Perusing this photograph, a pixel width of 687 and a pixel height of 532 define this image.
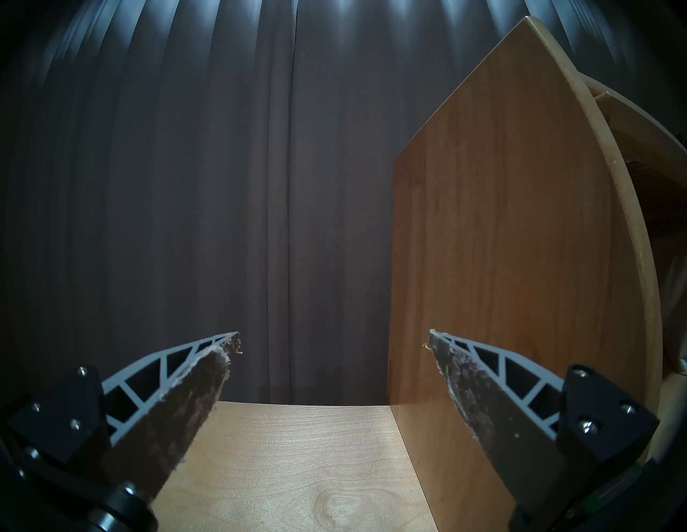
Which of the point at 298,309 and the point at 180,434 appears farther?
the point at 298,309

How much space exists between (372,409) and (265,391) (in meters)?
0.688

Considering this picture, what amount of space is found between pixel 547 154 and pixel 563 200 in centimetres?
2.6

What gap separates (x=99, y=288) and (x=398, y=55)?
151.3cm

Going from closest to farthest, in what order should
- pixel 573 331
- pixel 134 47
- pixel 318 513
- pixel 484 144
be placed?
pixel 573 331 → pixel 484 144 → pixel 318 513 → pixel 134 47

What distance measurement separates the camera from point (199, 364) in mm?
73

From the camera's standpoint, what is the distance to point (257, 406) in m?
0.391

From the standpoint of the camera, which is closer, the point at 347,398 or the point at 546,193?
the point at 546,193

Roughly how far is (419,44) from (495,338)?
1243 mm

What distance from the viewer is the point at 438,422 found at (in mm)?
223

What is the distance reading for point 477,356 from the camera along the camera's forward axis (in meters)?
0.078

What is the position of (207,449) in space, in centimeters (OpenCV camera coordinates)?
(-17.1, 24.0, 30.0)

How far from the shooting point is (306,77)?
2.983ft

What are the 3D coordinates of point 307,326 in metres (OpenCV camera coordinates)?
(-0.118, 0.225, 0.943)

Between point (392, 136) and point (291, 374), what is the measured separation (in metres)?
0.966

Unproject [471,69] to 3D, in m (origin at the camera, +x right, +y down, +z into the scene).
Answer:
(0.549, -0.813, 0.945)

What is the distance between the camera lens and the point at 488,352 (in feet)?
0.261

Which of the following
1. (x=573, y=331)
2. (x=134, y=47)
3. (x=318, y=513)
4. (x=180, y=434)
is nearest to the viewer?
(x=180, y=434)

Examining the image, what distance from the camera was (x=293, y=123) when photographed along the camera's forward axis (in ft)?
3.005

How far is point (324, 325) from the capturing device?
94.5cm

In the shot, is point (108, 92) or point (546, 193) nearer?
point (546, 193)

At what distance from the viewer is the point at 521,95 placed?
0.393ft

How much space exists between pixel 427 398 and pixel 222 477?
0.250 metres
